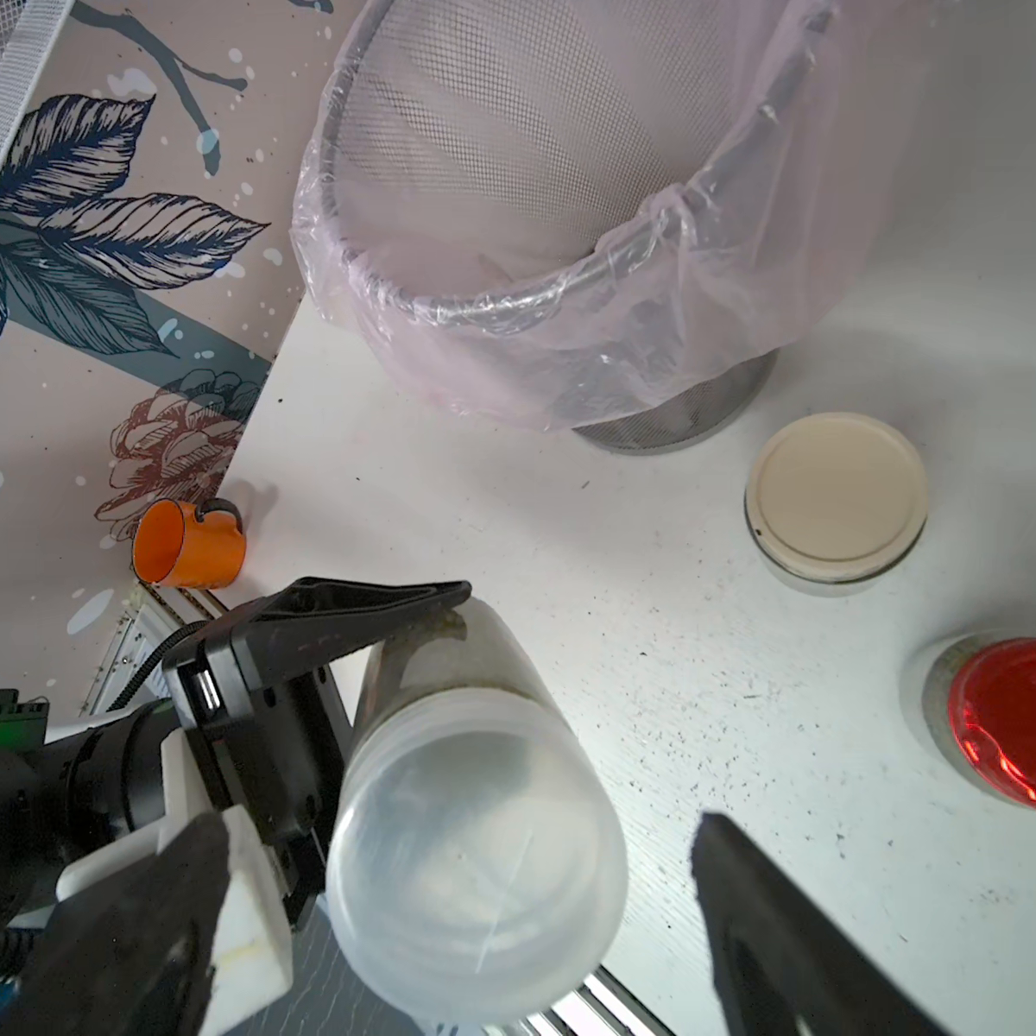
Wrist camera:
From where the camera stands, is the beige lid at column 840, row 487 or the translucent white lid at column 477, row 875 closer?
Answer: translucent white lid
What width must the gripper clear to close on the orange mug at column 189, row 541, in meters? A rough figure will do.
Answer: 0.12
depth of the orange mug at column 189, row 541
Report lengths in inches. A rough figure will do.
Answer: 24
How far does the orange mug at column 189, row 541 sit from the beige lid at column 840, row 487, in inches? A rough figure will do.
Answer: 22
